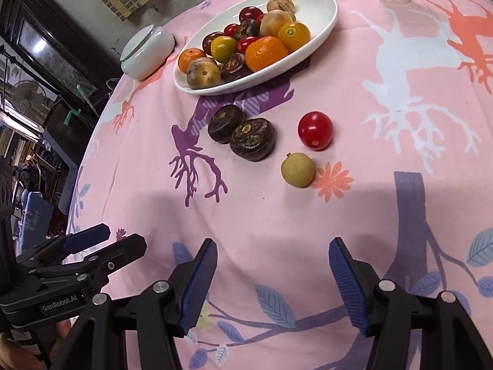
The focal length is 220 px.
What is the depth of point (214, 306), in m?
0.176
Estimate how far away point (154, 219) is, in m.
0.241
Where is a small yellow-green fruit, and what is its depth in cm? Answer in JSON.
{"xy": [297, 170], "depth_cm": 16.7}
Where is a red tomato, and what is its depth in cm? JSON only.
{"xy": [315, 129], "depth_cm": 17.2}
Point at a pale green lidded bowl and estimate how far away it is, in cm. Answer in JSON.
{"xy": [146, 46], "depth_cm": 34.0}
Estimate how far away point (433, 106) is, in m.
0.153
